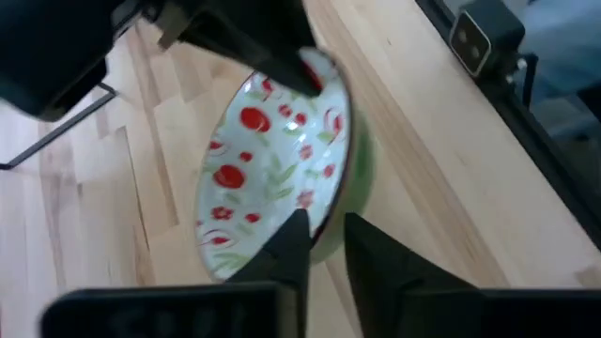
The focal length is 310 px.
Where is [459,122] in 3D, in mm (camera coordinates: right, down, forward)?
(137, -44, 265)

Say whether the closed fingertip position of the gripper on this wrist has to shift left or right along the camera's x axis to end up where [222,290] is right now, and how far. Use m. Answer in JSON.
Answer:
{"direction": "left", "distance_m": 0.020}

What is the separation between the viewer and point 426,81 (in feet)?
0.93

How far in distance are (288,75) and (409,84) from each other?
0.18 meters

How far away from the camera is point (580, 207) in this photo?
0.23 metres

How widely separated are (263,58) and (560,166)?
24.3 centimetres

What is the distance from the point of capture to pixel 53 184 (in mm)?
392

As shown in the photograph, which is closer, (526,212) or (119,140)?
(526,212)

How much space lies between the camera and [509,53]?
0.23m

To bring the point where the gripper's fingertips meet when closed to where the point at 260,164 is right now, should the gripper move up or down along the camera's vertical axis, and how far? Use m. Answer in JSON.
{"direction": "up", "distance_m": 0.024}

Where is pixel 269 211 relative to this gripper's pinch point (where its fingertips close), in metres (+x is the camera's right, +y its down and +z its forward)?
(-0.029, 0.004, 0.067)

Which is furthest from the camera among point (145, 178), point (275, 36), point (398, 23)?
point (145, 178)

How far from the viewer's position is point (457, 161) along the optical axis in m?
0.26

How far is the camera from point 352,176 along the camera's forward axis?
0.12 meters

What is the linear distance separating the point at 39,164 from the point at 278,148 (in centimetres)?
41.3

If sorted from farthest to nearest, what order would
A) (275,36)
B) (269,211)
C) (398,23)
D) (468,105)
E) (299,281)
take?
1. (398,23)
2. (468,105)
3. (269,211)
4. (275,36)
5. (299,281)

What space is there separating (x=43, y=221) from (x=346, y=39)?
1.410 feet

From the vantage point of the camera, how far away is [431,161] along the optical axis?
26.4 centimetres

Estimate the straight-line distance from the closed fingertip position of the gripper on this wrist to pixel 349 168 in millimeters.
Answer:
24

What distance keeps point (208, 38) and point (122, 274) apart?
296 millimetres

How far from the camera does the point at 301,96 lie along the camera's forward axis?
171mm

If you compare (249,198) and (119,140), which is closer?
(249,198)

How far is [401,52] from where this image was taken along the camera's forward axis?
298 mm

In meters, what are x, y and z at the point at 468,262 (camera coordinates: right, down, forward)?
(0.130, 0.071, 0.237)

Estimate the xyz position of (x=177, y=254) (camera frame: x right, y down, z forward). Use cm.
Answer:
(-13.0, 8.6, 31.4)

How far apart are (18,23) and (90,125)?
1.208 ft

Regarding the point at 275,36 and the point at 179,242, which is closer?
the point at 275,36
